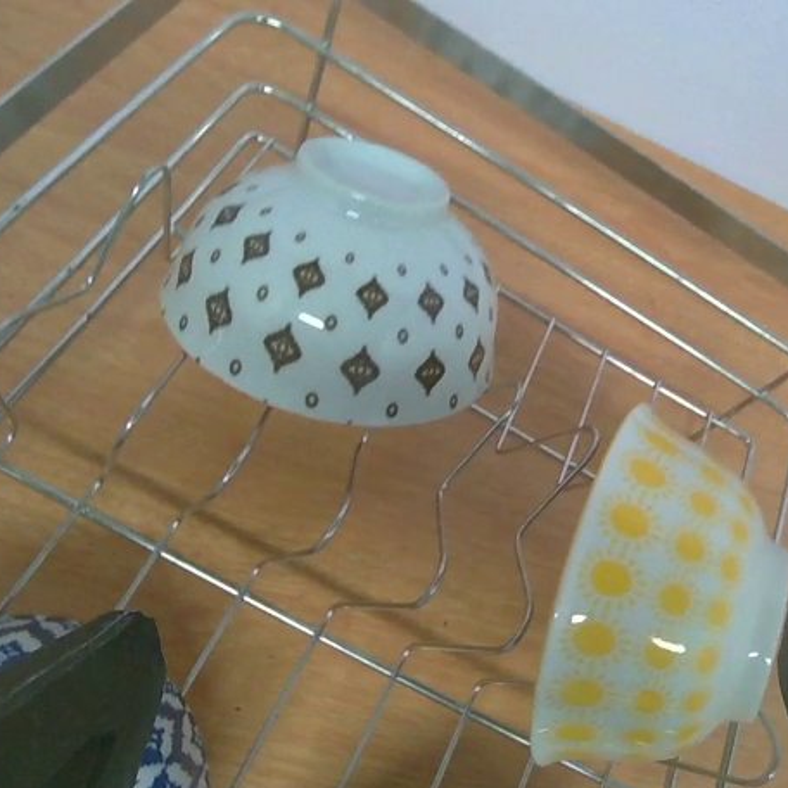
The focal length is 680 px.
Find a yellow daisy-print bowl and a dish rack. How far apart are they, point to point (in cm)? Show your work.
Yellow daisy-print bowl: at (669, 612), depth ≈ 17.8 cm
Dish rack: at (308, 629), depth ≈ 24.8 cm
Offset in the image plane ≈ 11.4 cm
Depth offset = 24.8 − 17.8 = 7.0 cm
Straight-line distance = √(offset in the image plane² + depth offset²) = √(11.4² + 7.0²) = 13.4 cm
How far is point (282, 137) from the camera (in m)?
0.34
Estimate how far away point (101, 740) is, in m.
0.08
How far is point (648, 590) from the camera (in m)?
0.18
